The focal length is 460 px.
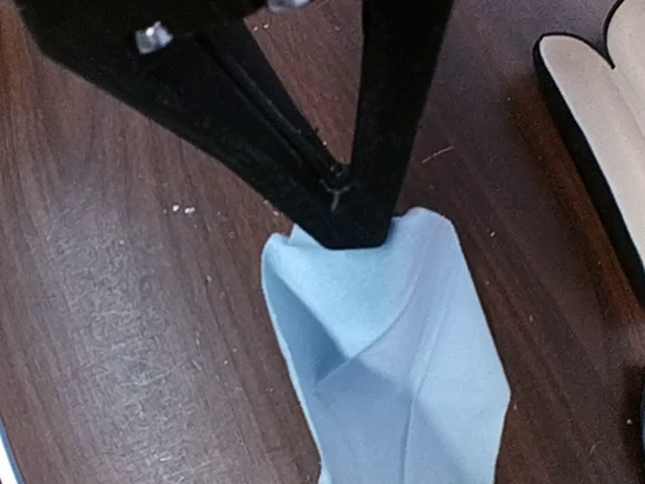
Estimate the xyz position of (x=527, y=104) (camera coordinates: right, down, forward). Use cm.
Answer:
(10.9, -7.5, 22.4)

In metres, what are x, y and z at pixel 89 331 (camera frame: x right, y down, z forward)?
(-0.103, 0.038, 0.183)

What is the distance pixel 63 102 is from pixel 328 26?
149 mm

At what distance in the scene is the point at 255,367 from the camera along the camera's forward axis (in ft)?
0.596

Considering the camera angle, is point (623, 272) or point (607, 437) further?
point (623, 272)

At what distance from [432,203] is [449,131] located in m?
0.041

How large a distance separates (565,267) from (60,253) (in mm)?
238

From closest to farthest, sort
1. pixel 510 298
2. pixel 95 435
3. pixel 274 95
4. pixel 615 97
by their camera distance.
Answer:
pixel 274 95
pixel 95 435
pixel 510 298
pixel 615 97

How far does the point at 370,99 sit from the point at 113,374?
6.53 inches

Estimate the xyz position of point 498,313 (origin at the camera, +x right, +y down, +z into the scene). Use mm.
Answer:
(78, 31, 192)

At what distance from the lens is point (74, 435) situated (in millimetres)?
169

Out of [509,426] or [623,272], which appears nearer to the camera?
[509,426]

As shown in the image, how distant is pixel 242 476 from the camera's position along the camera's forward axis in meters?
0.169

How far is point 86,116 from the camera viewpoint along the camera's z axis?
8.38 inches

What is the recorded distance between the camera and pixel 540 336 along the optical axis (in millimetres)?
189

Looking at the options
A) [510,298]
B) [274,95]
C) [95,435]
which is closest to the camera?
[274,95]

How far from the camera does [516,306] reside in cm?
19.3

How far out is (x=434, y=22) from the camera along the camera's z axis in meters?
0.053

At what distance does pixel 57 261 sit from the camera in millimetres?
191

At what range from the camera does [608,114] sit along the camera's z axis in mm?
216

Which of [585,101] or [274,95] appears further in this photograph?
[585,101]

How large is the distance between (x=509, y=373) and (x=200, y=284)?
13.9 centimetres

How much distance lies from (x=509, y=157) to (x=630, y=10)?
0.374 feet
